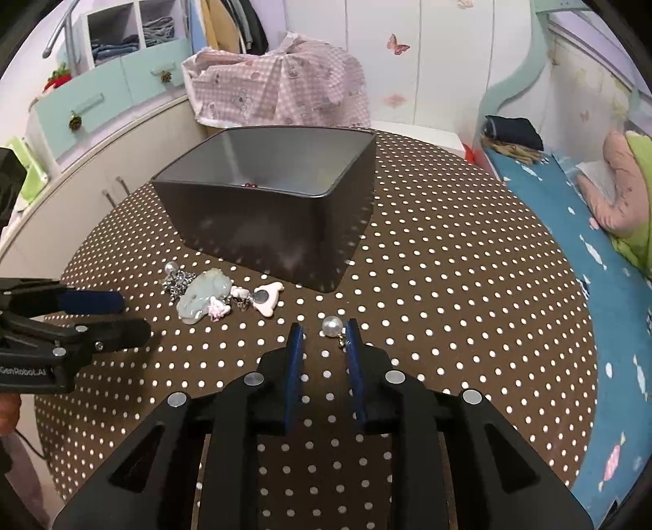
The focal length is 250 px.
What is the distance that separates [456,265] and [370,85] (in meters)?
1.473

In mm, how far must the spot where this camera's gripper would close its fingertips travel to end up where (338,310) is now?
26

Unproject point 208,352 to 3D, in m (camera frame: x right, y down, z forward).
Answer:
(-0.068, 0.049, 0.135)

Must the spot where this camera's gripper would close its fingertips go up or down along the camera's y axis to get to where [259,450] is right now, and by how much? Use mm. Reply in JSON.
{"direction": "down", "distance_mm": 51}

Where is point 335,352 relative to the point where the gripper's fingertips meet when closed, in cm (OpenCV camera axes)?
(0.7, 0.7, 0.3)

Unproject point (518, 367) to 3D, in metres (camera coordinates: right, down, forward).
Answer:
(0.119, 0.058, 0.109)

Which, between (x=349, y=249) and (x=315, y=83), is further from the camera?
(x=315, y=83)

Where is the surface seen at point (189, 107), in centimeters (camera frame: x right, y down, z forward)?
(-54.5, -67.8, 77.4)

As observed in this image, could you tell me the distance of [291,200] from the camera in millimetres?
111

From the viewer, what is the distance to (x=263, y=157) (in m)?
0.212

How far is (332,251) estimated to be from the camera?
0.134m

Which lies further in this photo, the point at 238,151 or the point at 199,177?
the point at 238,151

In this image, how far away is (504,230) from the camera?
184 mm

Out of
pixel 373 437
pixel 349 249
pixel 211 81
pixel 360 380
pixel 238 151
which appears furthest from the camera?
pixel 211 81

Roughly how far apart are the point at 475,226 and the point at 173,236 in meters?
0.277

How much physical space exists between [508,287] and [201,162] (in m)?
0.268

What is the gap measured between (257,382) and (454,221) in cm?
19.6

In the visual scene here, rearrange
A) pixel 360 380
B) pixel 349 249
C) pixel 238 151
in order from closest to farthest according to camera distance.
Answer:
1. pixel 360 380
2. pixel 349 249
3. pixel 238 151

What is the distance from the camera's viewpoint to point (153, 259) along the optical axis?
194 mm

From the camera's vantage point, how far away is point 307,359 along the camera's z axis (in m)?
0.130

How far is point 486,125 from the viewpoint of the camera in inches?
36.79

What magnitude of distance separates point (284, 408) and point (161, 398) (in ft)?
0.340

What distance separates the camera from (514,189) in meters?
0.728

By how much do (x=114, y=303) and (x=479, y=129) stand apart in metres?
1.632

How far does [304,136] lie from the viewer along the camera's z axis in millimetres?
180

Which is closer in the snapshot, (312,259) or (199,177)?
(312,259)

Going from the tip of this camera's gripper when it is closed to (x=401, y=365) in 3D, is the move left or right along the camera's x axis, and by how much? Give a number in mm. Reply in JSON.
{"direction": "right", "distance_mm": 42}
